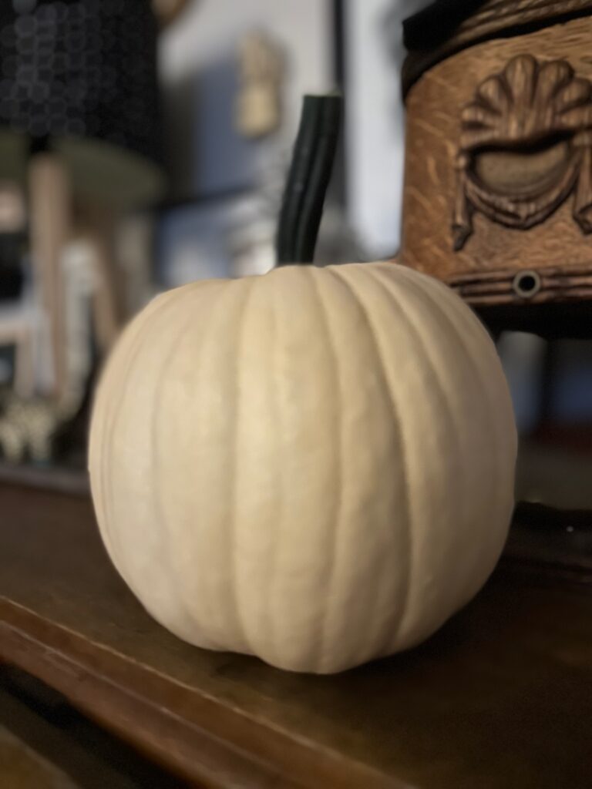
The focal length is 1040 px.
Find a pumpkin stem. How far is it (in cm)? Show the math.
Pixel: (307, 178)
Opposite edges: (290, 262), (325, 96)
Size in pixels = √((325 - 290)² + (262 - 96)²) = 170 px
Real size ≈ 7.7 cm
Depth = focal length · real size / size in pixels = 1040 · 7.7 / 170 = 47.1 cm
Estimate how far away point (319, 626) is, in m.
0.41
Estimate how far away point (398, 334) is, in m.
0.41
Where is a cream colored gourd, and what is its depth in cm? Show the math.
Pixel: (304, 462)
Opposite edges: (93, 491), (513, 434)
Size in pixels = √((513 - 93)² + (491 - 434)²) = 424 px
Real size ≈ 16.7 cm
Depth = focal length · real size / size in pixels = 1040 · 16.7 / 424 = 41.0 cm
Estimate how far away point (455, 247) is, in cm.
53.8
